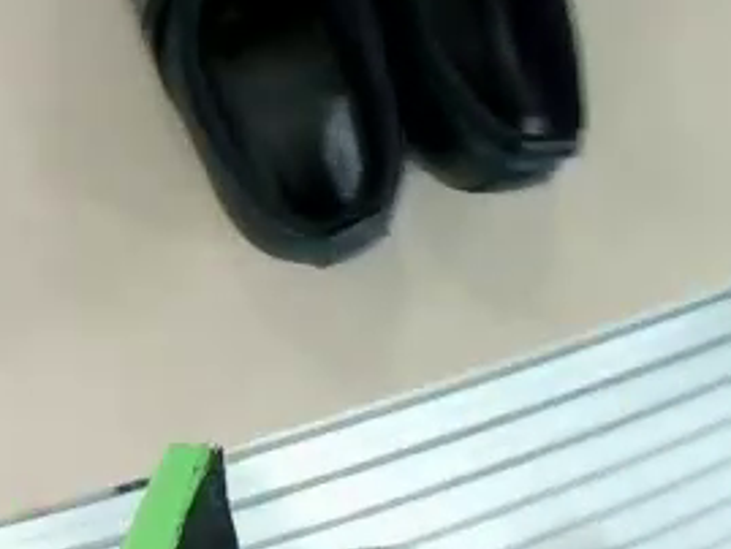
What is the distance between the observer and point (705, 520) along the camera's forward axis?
0.659m

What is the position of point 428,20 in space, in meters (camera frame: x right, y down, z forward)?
(0.021, -0.088, 0.335)

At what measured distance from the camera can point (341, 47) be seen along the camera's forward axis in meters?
0.335

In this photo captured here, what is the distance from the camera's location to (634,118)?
0.448m

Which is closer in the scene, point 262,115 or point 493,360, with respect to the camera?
point 262,115

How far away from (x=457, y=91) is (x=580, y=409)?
13.43 inches

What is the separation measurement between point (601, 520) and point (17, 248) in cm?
42.5

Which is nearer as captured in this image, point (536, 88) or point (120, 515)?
point (536, 88)

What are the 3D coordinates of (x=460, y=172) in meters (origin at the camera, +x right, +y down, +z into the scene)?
(0.035, -0.038, 0.368)

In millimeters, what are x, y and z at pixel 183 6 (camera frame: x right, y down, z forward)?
(-62, -87, 315)

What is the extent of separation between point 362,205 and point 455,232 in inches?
4.26

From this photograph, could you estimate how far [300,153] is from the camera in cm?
35.7

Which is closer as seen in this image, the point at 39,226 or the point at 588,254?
the point at 39,226

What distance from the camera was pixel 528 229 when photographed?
1.458 feet

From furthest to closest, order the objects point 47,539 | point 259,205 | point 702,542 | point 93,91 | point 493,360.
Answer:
1. point 702,542
2. point 47,539
3. point 493,360
4. point 93,91
5. point 259,205

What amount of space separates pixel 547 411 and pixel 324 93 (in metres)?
0.330

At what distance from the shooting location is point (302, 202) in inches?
13.60

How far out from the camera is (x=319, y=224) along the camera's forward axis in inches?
13.31

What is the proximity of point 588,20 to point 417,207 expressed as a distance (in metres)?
0.118

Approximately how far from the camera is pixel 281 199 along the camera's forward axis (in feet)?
1.109

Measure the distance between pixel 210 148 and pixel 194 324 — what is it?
11.0cm

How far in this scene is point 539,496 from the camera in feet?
2.053

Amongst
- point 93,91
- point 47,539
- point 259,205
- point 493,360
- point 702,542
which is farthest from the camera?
point 702,542
